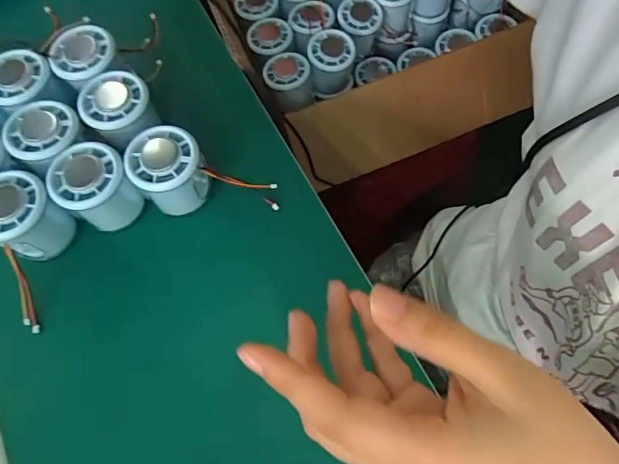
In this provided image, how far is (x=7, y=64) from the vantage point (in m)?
0.388

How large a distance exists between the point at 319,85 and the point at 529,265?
37.1 centimetres

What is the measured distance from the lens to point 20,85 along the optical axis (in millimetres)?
381

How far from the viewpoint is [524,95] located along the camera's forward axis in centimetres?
57.1

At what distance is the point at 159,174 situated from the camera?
34.5 cm

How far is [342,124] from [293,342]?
388 millimetres

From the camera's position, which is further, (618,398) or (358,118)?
(358,118)

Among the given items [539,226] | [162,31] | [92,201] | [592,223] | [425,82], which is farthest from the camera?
[425,82]

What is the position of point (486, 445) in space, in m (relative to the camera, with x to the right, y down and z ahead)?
(0.064, 0.077, 0.161)

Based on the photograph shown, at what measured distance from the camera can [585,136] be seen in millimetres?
235

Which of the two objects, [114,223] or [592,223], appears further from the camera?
[114,223]

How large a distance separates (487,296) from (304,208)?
201 mm

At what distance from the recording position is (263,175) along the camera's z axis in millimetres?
465

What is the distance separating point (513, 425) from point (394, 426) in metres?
0.045

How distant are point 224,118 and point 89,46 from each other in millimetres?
135

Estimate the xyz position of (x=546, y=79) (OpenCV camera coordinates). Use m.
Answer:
(0.143, -0.092, 0.270)

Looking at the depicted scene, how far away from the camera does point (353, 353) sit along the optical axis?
21.6cm

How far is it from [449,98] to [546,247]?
1.078 ft

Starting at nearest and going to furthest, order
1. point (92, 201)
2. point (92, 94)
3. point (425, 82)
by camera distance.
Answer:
point (92, 201)
point (92, 94)
point (425, 82)

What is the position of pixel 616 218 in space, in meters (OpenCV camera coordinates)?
(0.153, -0.007, 0.223)

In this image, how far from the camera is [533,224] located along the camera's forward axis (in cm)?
28.3

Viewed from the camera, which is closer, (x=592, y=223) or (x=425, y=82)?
(x=592, y=223)

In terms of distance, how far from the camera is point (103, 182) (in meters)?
0.344
